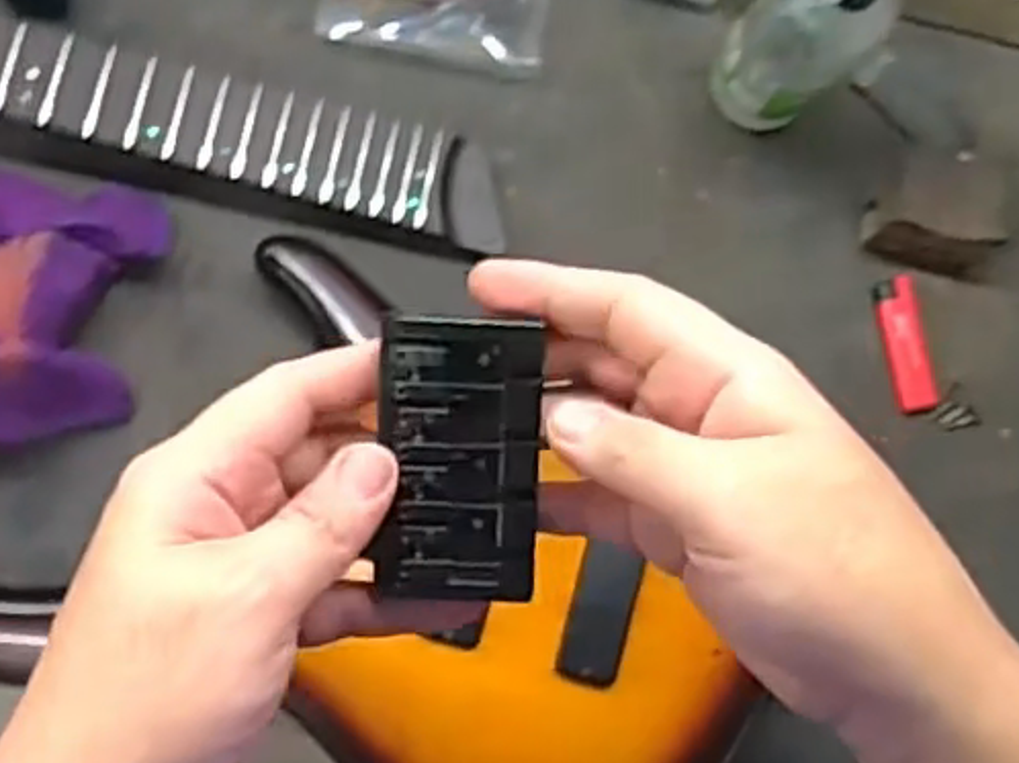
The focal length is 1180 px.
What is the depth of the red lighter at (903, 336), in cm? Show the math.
Edge pixels: (889, 277), (922, 415)
Real size ≈ 8.7 cm
Size in pixels = √((922 - 889)² + (415 - 277)²) = 142 px
Distance from the camera = focal length × real size / size in pixels = 1180 × 8.7 / 142 = 72.3 cm
